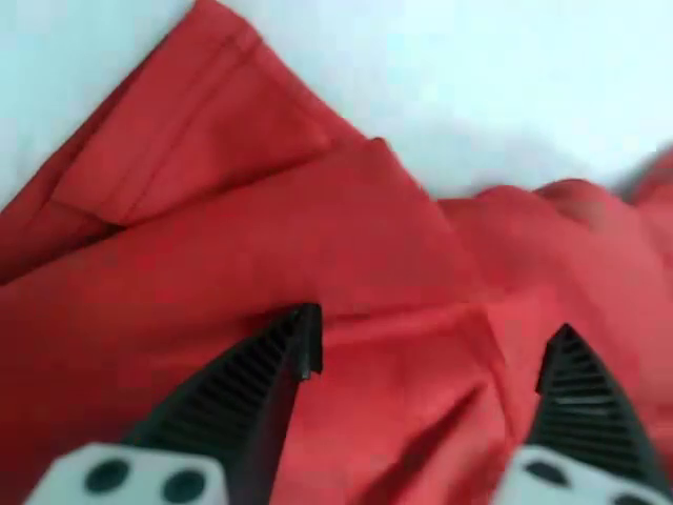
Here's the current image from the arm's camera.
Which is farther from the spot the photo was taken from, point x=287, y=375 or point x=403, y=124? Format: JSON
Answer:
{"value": "point x=403, y=124"}
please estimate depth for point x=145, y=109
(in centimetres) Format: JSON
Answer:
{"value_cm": 15.1}
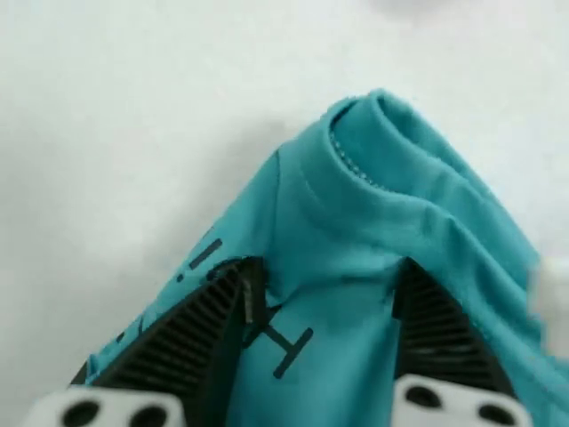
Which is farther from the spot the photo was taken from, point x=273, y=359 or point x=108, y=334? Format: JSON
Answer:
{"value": "point x=108, y=334"}
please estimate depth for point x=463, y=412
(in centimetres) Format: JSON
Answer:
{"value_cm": 7.1}
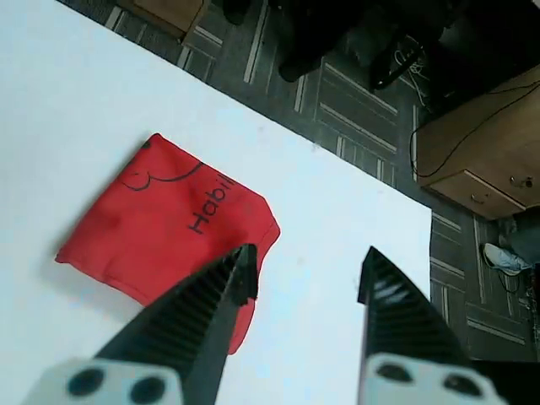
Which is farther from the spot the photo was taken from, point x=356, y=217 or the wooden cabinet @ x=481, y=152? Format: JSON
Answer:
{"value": "wooden cabinet @ x=481, y=152"}
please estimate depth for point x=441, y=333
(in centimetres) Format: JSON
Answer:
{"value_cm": 9.1}
